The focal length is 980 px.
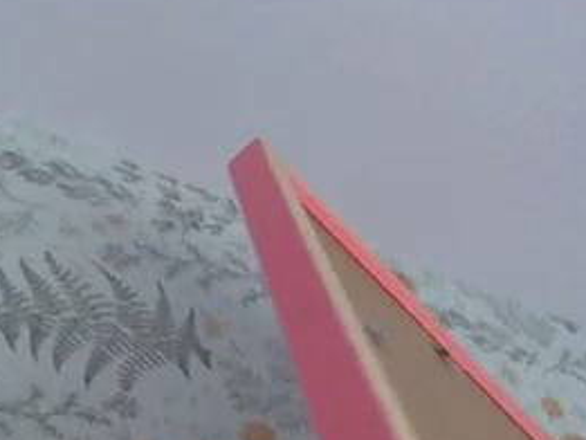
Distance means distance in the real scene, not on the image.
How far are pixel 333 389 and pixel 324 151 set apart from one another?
44.2 centimetres

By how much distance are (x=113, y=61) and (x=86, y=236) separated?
11.8 cm

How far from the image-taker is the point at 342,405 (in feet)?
0.830

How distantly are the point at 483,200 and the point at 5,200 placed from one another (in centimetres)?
34.9

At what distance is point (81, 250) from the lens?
58.0cm

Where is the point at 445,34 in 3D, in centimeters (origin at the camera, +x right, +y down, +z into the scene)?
(9.4, -11.5, 64.4)

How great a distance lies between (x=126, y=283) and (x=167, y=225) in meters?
0.076

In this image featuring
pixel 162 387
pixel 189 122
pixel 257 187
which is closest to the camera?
pixel 257 187

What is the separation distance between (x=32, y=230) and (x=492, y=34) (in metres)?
0.315

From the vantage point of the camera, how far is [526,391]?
718 mm

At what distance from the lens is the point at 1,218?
566 mm

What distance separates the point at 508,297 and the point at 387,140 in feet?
0.641

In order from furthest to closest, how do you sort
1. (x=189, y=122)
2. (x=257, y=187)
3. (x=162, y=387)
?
1. (x=189, y=122)
2. (x=162, y=387)
3. (x=257, y=187)

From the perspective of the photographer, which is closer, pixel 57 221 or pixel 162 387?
pixel 162 387

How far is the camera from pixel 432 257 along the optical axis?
76.7 cm

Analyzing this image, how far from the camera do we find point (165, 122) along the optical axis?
662mm

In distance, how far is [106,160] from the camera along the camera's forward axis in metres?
0.664

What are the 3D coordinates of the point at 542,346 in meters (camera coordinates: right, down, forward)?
(0.192, 0.100, 0.776)

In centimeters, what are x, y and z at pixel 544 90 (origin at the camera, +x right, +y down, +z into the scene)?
(16.4, -8.4, 67.9)

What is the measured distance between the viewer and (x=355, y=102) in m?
0.670

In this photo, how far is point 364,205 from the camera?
727mm

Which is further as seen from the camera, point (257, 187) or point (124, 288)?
point (124, 288)
